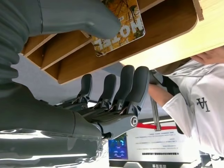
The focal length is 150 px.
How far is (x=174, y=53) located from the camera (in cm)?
39.2

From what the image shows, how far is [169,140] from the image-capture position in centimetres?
541.2

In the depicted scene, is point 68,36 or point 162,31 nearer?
point 162,31

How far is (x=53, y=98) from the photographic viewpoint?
2.925 metres

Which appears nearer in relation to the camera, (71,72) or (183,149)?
(71,72)

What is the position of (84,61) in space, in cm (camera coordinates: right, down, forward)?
(-3.2, -2.7, 18.4)

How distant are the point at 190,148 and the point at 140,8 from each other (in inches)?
239.40

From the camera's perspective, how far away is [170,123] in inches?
192.47

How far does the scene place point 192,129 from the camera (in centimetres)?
67.9

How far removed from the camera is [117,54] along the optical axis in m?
0.153

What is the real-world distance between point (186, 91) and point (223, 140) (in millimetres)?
263

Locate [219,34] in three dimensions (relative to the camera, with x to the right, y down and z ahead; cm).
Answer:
(24.3, -11.2, 32.7)

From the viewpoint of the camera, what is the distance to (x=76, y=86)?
249.3cm

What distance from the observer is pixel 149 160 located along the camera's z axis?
18.123 feet

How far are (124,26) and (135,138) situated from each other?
250.81 inches

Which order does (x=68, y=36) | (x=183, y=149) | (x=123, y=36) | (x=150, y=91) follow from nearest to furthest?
(x=123, y=36) < (x=68, y=36) < (x=150, y=91) < (x=183, y=149)

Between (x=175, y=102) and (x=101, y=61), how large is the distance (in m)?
0.679
